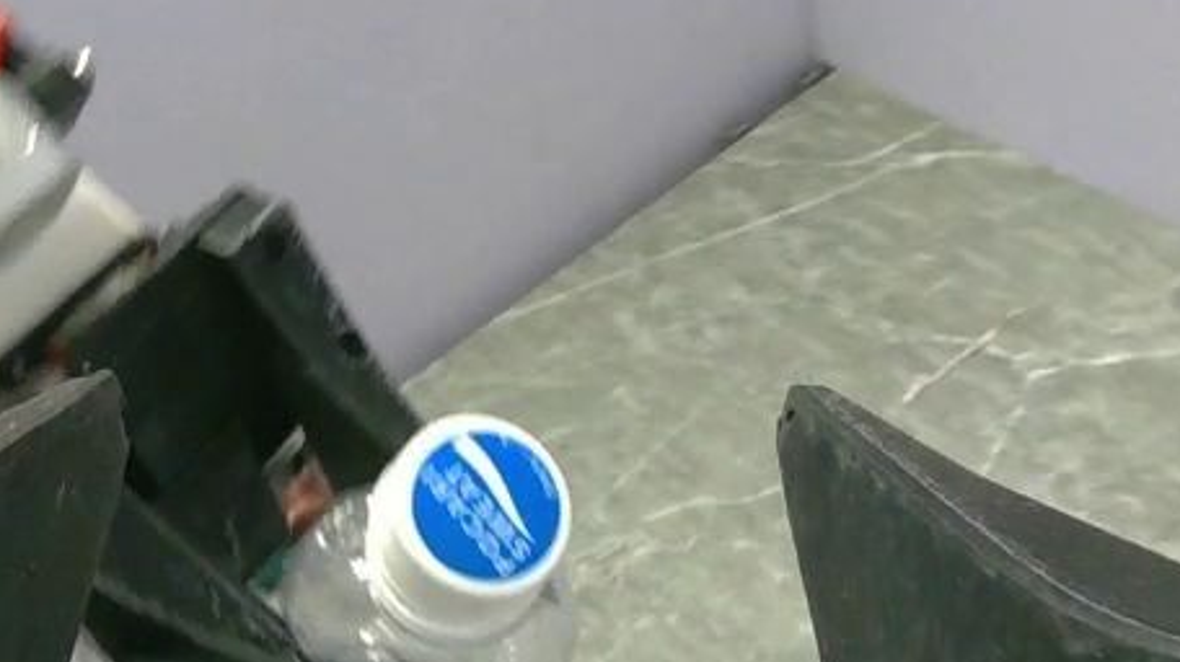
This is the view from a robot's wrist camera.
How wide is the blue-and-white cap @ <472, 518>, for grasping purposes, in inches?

My estimate is 1.2 in.

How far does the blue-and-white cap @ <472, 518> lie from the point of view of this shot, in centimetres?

17.5 cm, roughly.

